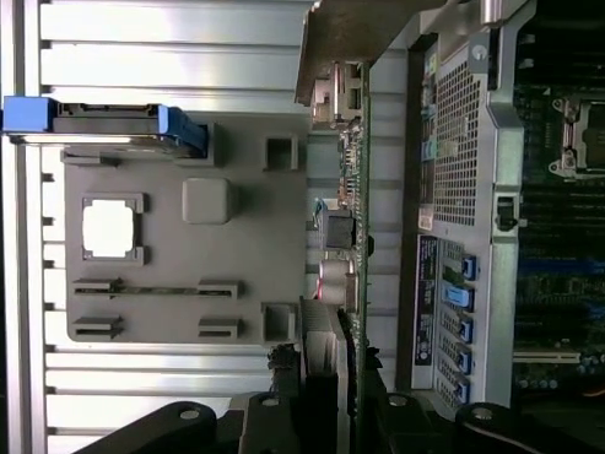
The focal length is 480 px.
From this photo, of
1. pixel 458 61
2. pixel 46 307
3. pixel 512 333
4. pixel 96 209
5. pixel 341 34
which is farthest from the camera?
pixel 46 307

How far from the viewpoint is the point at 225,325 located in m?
0.424

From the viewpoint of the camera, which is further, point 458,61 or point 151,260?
point 151,260

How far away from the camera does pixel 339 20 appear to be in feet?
0.339

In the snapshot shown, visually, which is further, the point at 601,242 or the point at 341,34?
the point at 601,242

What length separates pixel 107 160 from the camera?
1.349 feet

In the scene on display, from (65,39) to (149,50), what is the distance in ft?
0.253

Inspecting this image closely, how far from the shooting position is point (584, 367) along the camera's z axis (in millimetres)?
439

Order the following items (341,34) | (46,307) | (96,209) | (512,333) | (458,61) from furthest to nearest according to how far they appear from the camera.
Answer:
(46,307) > (96,209) > (458,61) > (512,333) > (341,34)

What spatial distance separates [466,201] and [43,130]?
0.268 meters

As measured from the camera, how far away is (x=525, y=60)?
1.335 ft

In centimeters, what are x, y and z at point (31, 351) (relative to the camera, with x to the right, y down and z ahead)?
(-25.6, 11.8, 44.9)

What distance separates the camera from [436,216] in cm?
38.5

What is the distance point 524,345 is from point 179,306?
0.317 meters

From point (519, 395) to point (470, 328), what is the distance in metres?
0.180

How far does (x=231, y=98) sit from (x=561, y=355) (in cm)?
37.6

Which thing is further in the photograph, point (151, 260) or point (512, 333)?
point (151, 260)

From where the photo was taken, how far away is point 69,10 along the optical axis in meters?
0.430

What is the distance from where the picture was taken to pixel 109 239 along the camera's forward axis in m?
0.423

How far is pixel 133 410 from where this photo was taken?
1.493 ft

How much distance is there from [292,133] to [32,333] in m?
0.307

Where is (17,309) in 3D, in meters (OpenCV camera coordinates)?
(-0.265, 0.077, 0.443)

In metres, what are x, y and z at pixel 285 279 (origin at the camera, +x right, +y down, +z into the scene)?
(-0.016, 0.048, 0.446)
